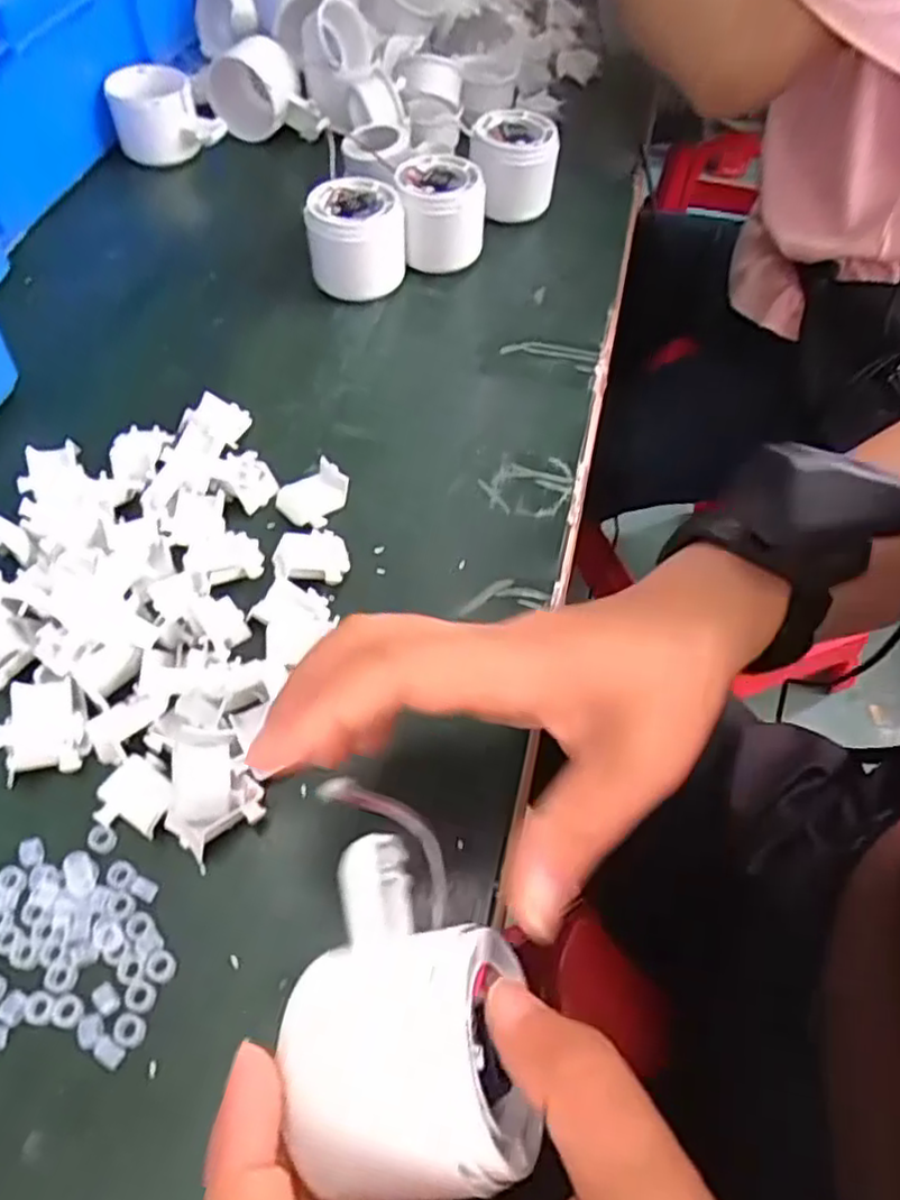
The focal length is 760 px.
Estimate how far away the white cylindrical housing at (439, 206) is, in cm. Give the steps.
Edges: (439, 153), (439, 275)
Real size ≈ 8.0 cm
Size in the image = 275 - 153 = 122 px
Depth = focal length · real size / size in the image = 760 · 8.0 / 122 = 49.8 cm
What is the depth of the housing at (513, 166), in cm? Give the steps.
Edges: (514, 108), (513, 225)
Real size ≈ 8.2 cm
Size in the image = √((514 - 513)² + (225 - 108)²) = 117 px
Depth = focal length · real size / size in the image = 760 · 8.2 / 117 = 53.3 cm
